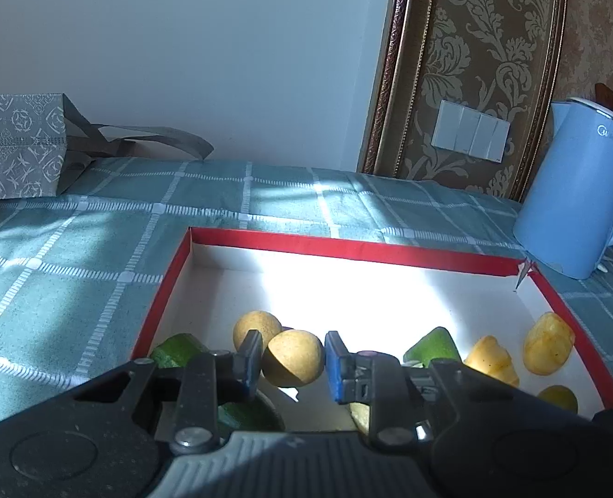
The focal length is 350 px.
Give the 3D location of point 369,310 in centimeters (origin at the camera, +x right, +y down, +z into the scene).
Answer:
(4.7, 4.5, 24.8)

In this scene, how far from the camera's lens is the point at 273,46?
19.82 inches

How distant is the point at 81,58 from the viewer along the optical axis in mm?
460

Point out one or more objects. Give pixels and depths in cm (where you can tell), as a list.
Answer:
- red box (352, 253): 27.3 cm
- small round yellow fruit (293, 364): 14.9 cm
- grey patterned bag (1, 152)
- like yellow fruit (258, 324)
- teal checked cloth (52, 261): 23.1 cm

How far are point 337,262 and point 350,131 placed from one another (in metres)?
0.382

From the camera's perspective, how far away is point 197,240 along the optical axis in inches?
10.00

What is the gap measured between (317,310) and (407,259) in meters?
0.095

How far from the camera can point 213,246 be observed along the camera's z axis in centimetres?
25.8

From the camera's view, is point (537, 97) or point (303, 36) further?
point (537, 97)

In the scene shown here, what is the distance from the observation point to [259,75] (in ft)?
1.728

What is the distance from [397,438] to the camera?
0.191 feet

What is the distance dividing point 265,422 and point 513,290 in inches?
11.04

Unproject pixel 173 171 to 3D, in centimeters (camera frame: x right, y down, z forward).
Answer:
(-17.2, -10.1, 41.5)

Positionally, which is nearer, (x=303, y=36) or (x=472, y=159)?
(x=303, y=36)

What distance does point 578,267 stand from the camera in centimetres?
36.3

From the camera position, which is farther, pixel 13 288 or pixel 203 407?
pixel 13 288

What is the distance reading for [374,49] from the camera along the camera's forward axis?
0.496 meters

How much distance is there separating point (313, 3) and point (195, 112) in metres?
0.280
